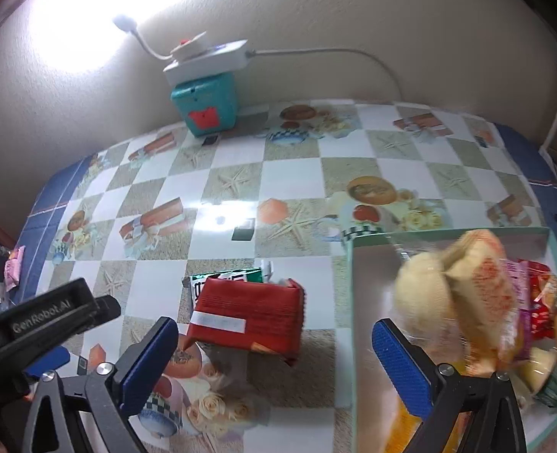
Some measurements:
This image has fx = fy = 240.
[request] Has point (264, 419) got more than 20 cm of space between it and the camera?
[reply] Nope
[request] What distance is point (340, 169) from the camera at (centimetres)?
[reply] 24.7 cm
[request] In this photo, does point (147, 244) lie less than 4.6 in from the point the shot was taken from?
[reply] Nope
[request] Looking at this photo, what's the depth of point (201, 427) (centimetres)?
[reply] 12.5 cm
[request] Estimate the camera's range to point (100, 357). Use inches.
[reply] 6.3 in
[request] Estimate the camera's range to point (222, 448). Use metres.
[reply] 0.114 m
